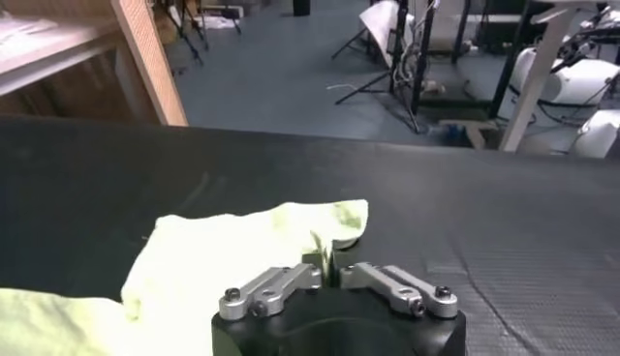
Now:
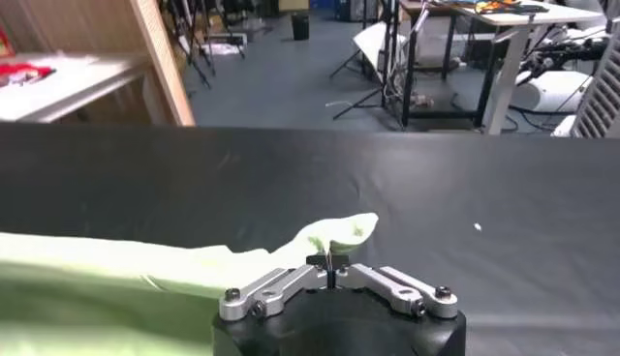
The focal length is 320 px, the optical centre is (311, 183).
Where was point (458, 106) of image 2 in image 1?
[471, 95]
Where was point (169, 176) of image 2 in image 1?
[102, 218]
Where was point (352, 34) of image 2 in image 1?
[358, 10]
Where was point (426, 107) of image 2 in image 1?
[436, 94]
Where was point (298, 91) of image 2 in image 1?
[298, 71]
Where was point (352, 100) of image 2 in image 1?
[356, 83]
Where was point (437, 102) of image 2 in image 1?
[448, 89]
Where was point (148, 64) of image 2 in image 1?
[119, 34]
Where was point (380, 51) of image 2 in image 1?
[391, 30]
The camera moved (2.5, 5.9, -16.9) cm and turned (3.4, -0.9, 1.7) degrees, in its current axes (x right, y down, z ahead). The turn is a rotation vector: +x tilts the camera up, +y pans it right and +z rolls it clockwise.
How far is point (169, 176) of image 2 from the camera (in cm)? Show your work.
Match in image 1: (102, 218)
Lens distortion: small
Corrected for the turn = (102, 218) rotated by (-3.4, 0.9, -1.7) degrees = (109, 243)
Parallax in y = 243 - 176 = 67 px
Pixels from centre = 243 - 183 = 60 px
Depth = (focal length * move down - pixels from centre * move ahead) / parallax = (320 * 5.9 - 60 * (-16.9)) / 67 = (1888 - (-1014)) / 67 = 2902 / 67 = 43.3 cm
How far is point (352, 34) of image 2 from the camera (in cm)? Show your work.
Match in image 1: (358, 10)
Lens distortion: small
Corrected for the turn = (358, 10) rotated by (-3.4, 0.9, -1.7) degrees = (357, 32)
Parallax in x = 357 - 352 = 5 px, too small to triangulate
Depth by eye: about 506.1 cm
